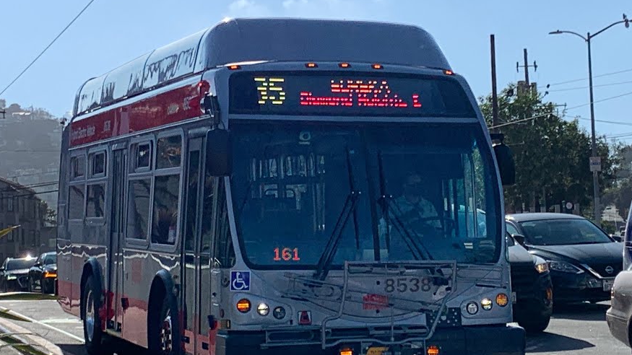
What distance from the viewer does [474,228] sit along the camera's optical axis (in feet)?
32.3

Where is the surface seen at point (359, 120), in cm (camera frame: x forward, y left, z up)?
(987, -36, 47)

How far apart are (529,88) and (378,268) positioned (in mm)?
52336

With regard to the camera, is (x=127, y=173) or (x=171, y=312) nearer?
(x=171, y=312)

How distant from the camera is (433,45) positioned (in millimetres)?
10911

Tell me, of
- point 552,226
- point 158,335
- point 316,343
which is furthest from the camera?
point 552,226

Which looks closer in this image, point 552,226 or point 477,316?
point 477,316

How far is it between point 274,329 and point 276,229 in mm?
795

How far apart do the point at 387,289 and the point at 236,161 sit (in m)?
1.60

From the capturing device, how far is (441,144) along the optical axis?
9952mm

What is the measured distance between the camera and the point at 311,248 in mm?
9452

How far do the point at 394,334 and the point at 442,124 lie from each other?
6.08ft

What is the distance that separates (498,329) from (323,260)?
1598 mm

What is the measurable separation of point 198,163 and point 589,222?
11451 mm

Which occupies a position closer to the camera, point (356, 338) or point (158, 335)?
point (356, 338)

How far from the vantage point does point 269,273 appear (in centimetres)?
939

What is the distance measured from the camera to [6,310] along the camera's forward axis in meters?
6.62

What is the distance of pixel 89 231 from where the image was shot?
14652 mm

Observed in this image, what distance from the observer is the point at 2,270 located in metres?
40.6

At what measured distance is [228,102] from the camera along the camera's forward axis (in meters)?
9.73

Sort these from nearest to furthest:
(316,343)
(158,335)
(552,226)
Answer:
(316,343)
(158,335)
(552,226)

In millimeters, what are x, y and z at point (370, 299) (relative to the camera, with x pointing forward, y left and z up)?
(9486, -442, -981)

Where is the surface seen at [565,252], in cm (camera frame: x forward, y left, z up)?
(1880, -401, -120)
